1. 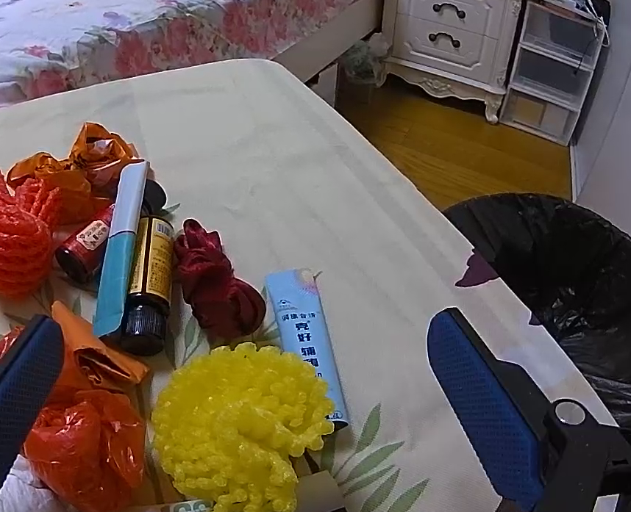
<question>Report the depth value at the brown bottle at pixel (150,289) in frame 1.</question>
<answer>7.3 inches</answer>
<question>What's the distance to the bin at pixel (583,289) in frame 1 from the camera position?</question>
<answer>16.1 inches</answer>
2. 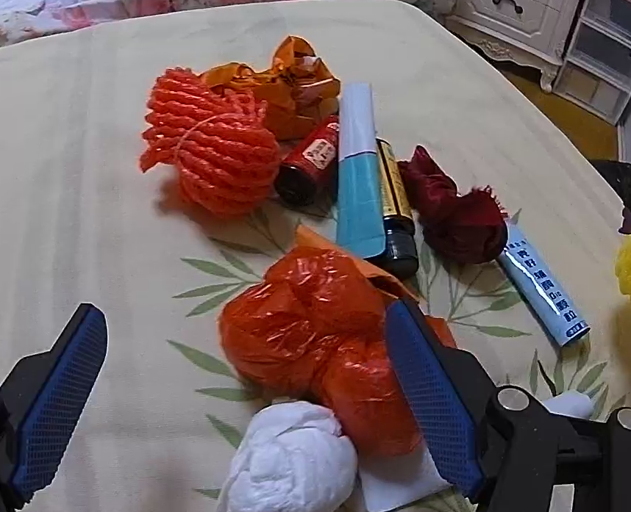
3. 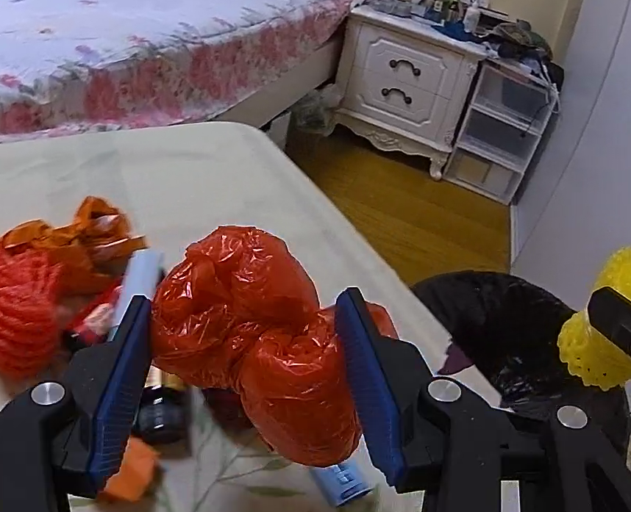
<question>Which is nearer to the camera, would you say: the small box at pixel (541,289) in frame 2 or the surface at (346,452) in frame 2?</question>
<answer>the surface at (346,452) in frame 2</answer>
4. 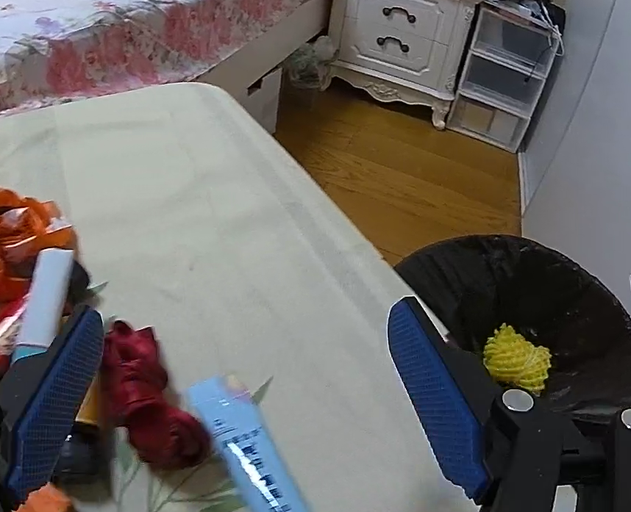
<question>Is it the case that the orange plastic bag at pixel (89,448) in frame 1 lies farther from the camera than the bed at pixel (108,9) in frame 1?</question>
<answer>nope</answer>
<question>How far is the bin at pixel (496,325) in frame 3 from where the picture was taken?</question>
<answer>18.1 inches</answer>
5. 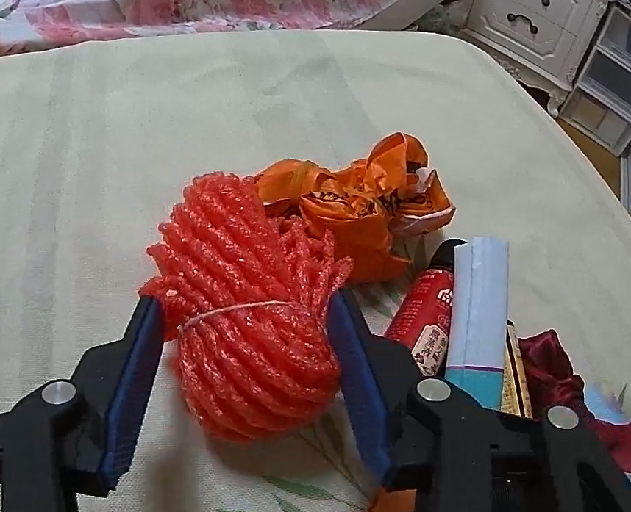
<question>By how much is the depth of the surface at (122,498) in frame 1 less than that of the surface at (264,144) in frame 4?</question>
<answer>7.3 inches</answer>
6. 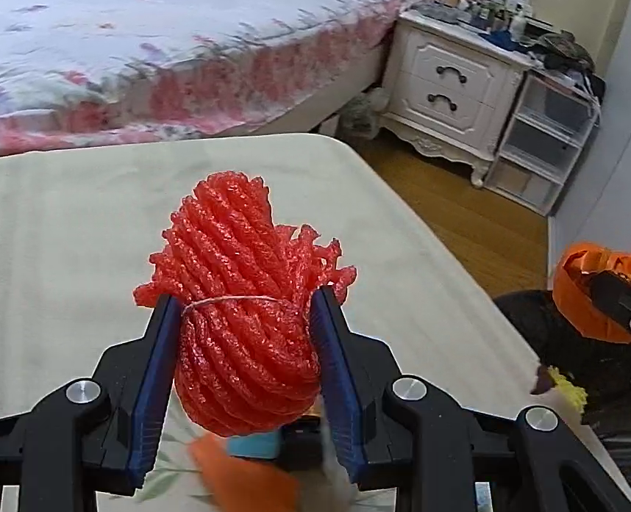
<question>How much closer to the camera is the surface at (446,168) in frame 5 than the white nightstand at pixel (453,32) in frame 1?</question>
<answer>48.3 inches</answer>
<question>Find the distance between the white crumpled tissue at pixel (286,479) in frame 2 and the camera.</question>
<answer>4.3 inches</answer>
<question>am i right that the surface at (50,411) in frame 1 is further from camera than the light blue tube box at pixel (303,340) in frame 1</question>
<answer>nope</answer>
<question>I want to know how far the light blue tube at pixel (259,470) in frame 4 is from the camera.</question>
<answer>6.0 inches</answer>
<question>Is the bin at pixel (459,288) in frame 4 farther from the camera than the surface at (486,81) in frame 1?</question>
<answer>nope</answer>
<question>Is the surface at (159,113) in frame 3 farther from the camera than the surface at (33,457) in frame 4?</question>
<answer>yep</answer>
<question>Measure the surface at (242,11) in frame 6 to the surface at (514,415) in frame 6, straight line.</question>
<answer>36.5 inches</answer>
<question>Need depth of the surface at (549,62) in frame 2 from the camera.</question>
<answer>56.8 inches</answer>
